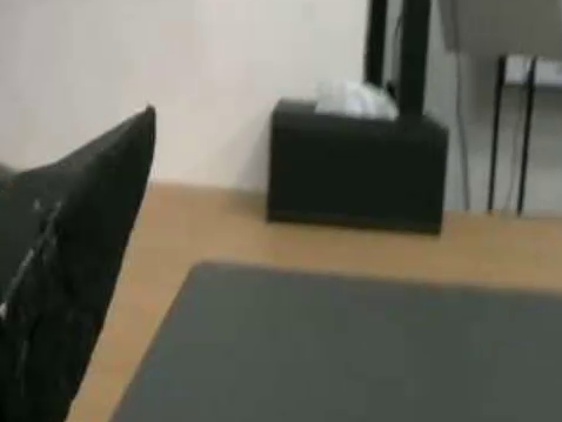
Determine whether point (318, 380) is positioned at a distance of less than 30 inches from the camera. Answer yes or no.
Yes.
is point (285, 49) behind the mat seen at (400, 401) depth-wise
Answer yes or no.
Yes.
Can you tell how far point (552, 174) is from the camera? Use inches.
116.6
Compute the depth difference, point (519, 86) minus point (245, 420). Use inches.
95.7
